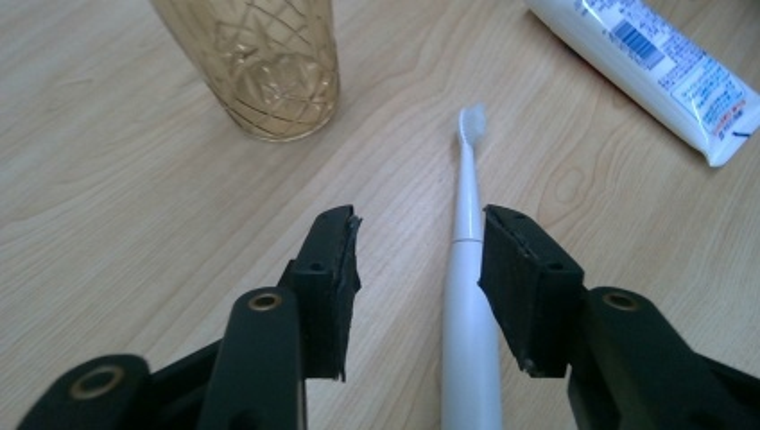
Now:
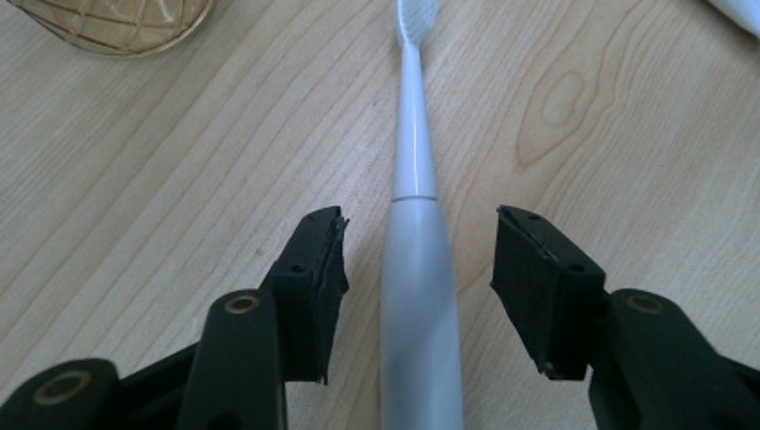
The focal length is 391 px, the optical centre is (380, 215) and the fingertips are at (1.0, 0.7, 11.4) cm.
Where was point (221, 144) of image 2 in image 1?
[334, 200]
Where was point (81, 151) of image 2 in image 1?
[241, 197]
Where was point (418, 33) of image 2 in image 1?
[472, 137]
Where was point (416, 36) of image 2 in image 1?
[471, 139]
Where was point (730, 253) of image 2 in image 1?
[696, 299]
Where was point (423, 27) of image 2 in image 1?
[476, 134]
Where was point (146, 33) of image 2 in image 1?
[297, 126]
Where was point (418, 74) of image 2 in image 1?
[472, 161]
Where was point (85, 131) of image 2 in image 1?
[244, 185]
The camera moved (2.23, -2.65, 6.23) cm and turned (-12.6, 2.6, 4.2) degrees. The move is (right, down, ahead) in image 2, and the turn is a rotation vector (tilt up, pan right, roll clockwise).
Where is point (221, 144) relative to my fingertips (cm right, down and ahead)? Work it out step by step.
In image 1: (334, 200)
Lens distortion: small
Corrected for the turn = (334, 200) rotated by (12.6, -2.6, -4.2) degrees = (310, 116)
Parallax in x = 310 - 221 = 89 px
Pixels from centre = 310 - 380 = -70 px
Depth = (focal length * move right - pixels from centre * move ahead) / parallax = (391 * 2.23 - (-70) * 6.23) / 89 = (871.93 - (-436.1)) / 89 = 1308.03 / 89 = 14.7 cm
Right of the camera = (x - centre x) * depth / focal length = (221 - 380) * 14.7 / 391 = -6.0 cm
Down from the camera = (y - centre y) * depth / focal length = (144 - 215) * 14.7 / 391 = -2.7 cm
Offset = (right, down, depth) - fingertips = (-6.0, -2.7, 14.7) - (1.0, 0.7, 11.4) = (-7.0, -3.4, 3.3) cm
Between the fingers? no
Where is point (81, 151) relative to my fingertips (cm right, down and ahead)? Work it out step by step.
In image 1: (241, 197)
Lens distortion: small
Corrected for the turn = (241, 197) rotated by (12.6, -2.6, -4.2) degrees = (211, 119)
Parallax in x = 211 - 81 = 130 px
Pixels from centre = 211 - 380 = -169 px
Depth = (focal length * move right - pixels from centre * move ahead) / parallax = (391 * 2.23 - (-169) * 6.23) / 130 = (871.93 - (-1052.87)) / 130 = 1924.8 / 130 = 14.8 cm
Right of the camera ≈ -11.5 cm
Down from the camera ≈ -2.5 cm
Offset = (right, down, depth) - fingertips = (-11.5, -2.5, 14.8) - (1.0, 0.7, 11.4) = (-12.5, -3.2, 3.4) cm
Between the fingers? no
